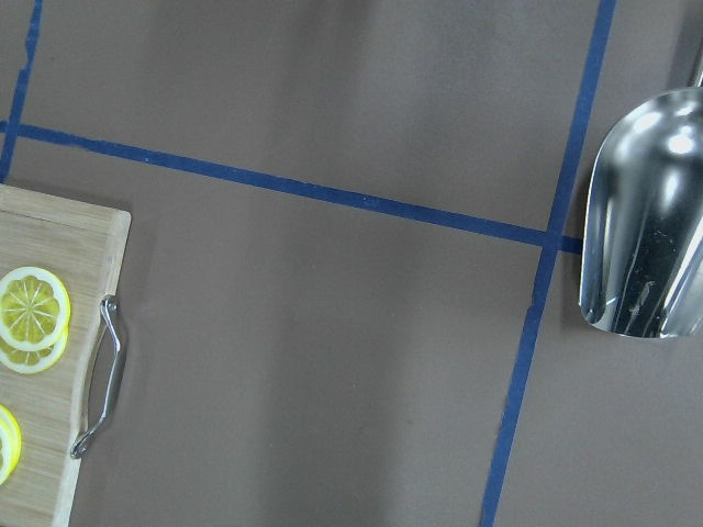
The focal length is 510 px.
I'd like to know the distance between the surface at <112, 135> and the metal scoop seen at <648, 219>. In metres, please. 0.37 m.
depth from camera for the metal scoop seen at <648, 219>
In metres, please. 0.30 m.
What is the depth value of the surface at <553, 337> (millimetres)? 330 mm.
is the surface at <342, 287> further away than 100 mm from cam Yes.
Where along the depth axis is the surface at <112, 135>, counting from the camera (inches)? 15 in.
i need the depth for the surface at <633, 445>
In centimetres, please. 32 cm.
